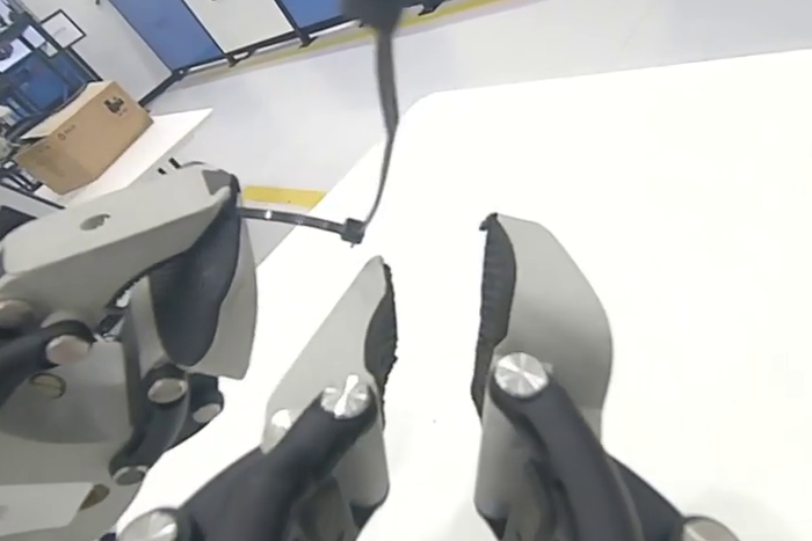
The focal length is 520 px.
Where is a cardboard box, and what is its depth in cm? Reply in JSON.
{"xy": [69, 150], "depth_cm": 148.0}
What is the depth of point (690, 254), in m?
0.33
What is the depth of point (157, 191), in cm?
12.0
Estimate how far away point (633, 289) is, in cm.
33.7
